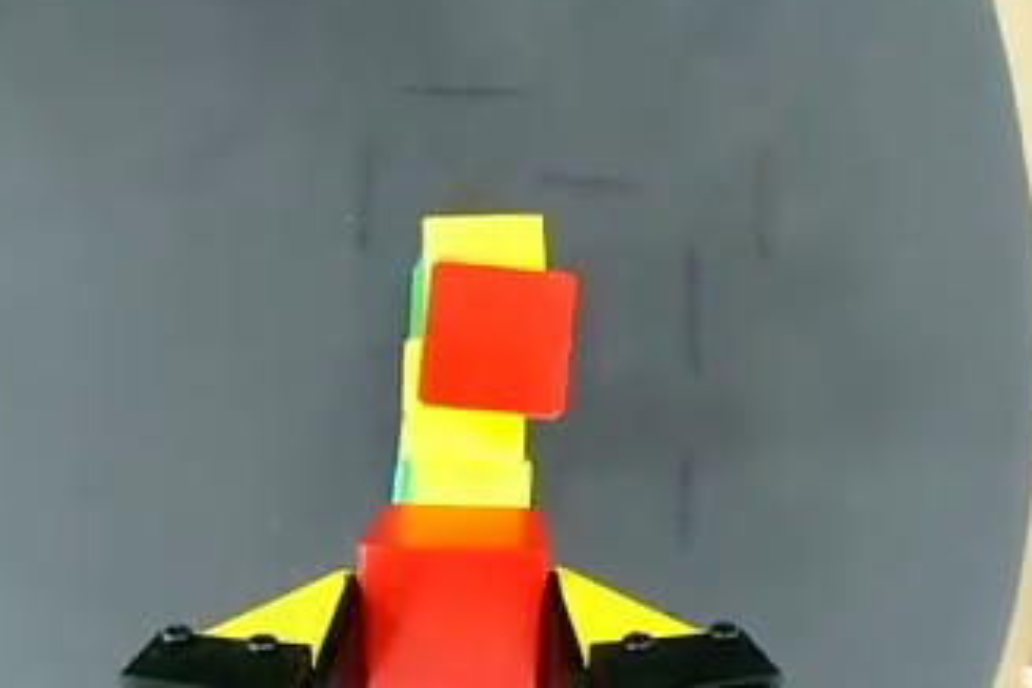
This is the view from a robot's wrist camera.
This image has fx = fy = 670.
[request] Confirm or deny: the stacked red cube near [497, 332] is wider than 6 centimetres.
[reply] no
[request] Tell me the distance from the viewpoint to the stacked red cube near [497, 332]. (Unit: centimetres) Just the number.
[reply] 13.2
